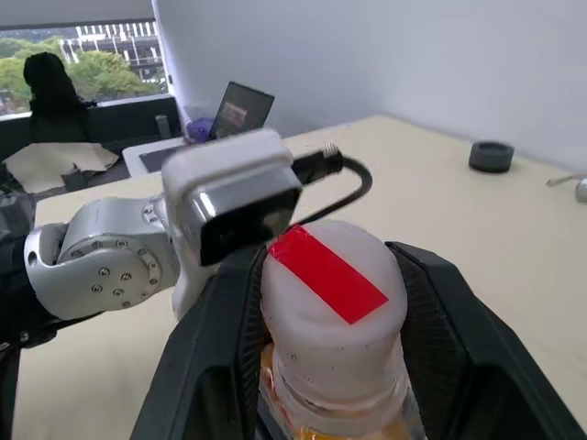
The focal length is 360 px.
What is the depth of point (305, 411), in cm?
9.7
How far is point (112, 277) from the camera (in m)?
0.21
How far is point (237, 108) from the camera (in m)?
1.23
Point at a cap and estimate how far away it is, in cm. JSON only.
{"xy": [330, 293], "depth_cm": 8.0}
